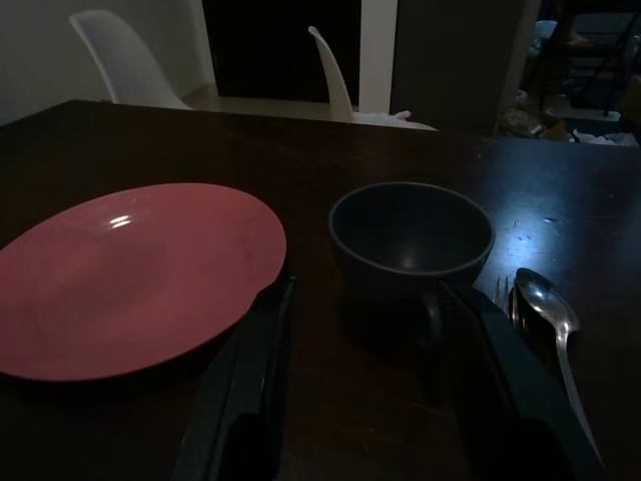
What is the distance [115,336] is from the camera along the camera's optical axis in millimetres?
250

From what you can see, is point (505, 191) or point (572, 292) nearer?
point (572, 292)

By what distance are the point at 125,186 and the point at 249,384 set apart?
16.47 inches

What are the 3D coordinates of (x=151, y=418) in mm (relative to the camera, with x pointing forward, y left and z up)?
(209, 87, -94)

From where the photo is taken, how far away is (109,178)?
1.474ft

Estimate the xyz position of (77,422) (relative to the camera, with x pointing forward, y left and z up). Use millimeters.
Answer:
(207, 124, -96)

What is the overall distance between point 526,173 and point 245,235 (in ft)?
1.00

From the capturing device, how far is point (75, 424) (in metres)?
0.21

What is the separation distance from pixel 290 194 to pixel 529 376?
34.5 centimetres

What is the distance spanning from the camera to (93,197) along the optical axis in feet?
1.35

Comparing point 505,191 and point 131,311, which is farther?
point 505,191

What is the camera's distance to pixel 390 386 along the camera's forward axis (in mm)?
217

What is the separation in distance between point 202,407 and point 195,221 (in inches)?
11.83

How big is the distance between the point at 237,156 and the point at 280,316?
0.43 m

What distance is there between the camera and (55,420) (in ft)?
0.68

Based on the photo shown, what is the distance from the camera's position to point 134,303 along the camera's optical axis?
27.6cm

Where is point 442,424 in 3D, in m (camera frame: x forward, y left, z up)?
(0.201, -0.060, -0.094)

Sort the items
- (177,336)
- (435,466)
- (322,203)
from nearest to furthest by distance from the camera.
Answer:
(435,466)
(177,336)
(322,203)

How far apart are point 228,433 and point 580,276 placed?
0.31 metres

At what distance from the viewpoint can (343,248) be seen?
0.734 feet

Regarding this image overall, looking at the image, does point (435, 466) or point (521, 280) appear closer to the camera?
point (435, 466)

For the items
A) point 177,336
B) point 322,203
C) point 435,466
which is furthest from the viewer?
point 322,203

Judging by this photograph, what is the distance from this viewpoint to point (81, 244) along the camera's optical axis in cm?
32.9
